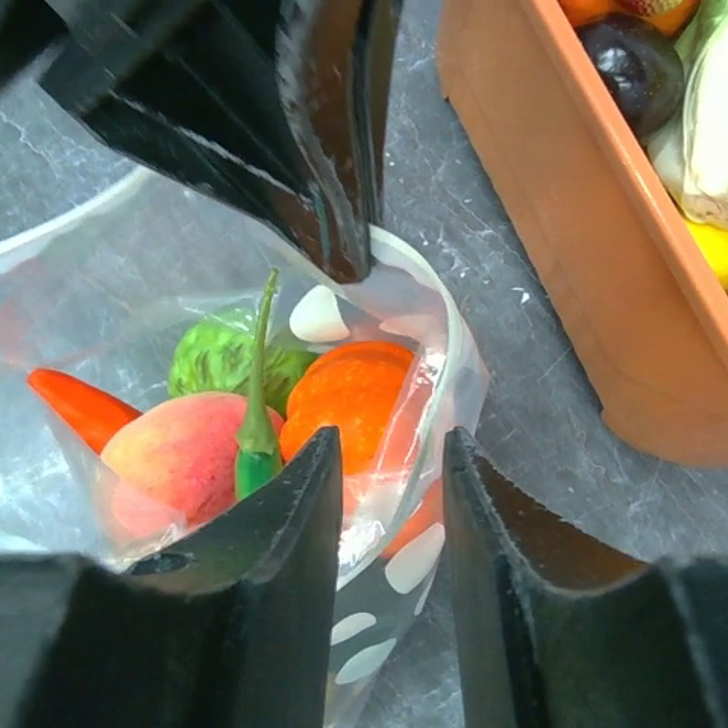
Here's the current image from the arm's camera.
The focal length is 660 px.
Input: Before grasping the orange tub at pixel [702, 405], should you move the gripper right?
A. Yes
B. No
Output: A
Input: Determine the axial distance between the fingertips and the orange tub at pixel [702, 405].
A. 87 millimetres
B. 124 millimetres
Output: A
